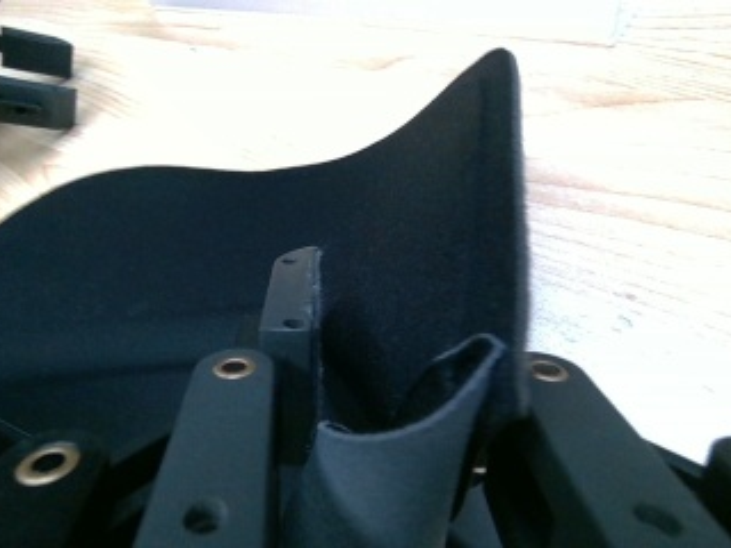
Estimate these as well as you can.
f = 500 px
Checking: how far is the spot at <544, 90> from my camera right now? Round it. 19 cm.
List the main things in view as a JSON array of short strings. ["dark fabric-like sheet", "black gripper parts", "wooden surface", "pale flat item at the top edge", "dark blocky parts at the upper left"]
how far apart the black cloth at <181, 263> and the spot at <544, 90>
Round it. 15 cm.
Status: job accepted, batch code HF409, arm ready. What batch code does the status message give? The batch code is HF409.
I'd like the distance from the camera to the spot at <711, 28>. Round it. 19 cm.
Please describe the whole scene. A dark, soft-looking sheet with curved edges stands up and folds over a light wooden surface. Black gripper parts with metal-rimmed holes fill the lower part of the view, and more dark blocky parts show at the upper left.
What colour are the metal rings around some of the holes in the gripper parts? The rings are a brassy gold colour.
